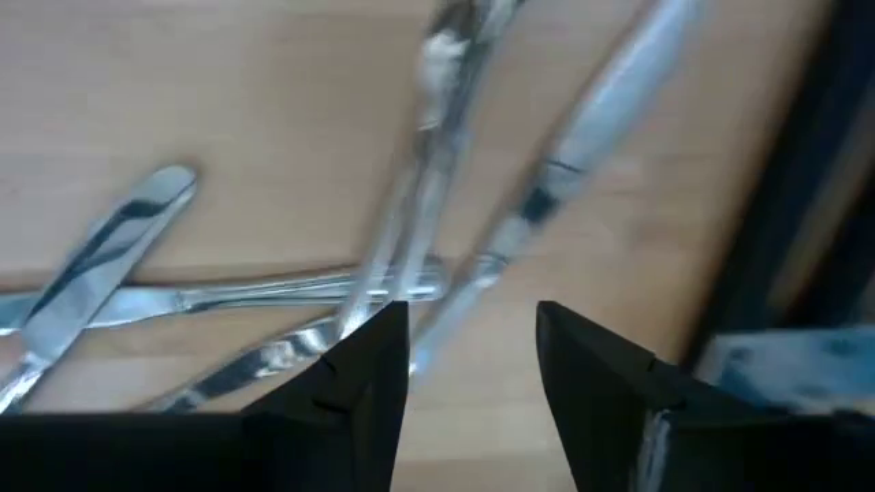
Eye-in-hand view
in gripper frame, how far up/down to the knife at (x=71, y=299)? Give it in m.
down 0.030 m

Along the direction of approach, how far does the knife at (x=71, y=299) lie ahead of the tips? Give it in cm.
6.5 cm

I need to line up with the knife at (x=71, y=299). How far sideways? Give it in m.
left 0.160 m

